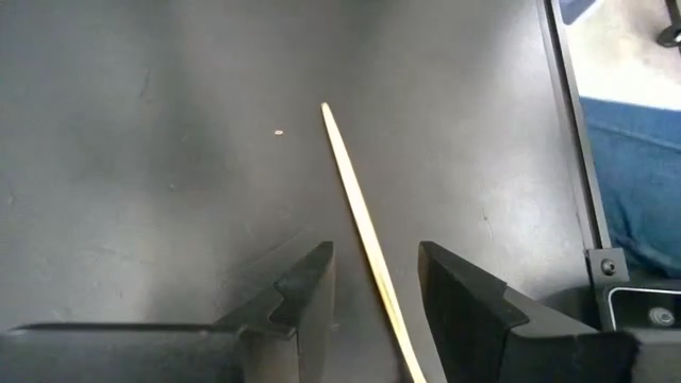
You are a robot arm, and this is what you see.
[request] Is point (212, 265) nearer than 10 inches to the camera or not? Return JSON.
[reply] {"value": true}
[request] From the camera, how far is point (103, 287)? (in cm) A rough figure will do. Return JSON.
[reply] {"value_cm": 13}
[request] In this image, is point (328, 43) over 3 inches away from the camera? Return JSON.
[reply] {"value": true}
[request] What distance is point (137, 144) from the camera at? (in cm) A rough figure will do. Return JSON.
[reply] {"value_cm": 14}
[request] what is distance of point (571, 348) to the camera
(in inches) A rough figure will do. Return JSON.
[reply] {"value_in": 2}
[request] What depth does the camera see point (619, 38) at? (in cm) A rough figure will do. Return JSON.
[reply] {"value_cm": 123}
